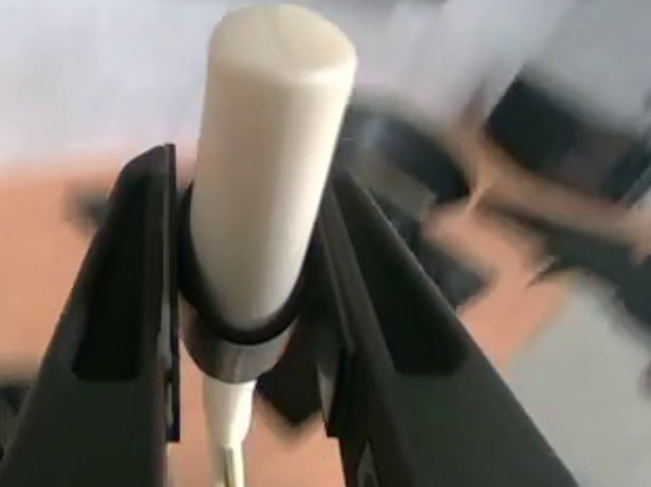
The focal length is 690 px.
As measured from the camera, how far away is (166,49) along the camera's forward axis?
76.1 centimetres

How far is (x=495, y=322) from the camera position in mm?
1106

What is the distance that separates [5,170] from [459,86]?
1.208 m

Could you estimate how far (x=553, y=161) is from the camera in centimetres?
179.5

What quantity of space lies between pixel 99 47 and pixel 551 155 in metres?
1.299

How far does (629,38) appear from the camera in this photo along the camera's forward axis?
1929 millimetres

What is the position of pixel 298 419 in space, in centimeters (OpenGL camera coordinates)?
(-3.3, -18.8, -75.1)

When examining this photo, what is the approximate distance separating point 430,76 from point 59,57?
974 mm

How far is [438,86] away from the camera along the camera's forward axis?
5.488ft

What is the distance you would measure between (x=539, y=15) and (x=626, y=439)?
1.068m

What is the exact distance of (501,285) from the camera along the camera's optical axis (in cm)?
124.2

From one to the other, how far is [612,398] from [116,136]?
4.716ft

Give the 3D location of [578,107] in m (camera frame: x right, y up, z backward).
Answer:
(0.607, 0.338, -1.829)

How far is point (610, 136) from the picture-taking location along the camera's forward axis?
1.785 m

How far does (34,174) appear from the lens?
0.877 m

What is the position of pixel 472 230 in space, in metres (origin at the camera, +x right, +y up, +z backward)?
(0.261, 0.024, -1.356)

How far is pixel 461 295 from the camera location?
1.105 m
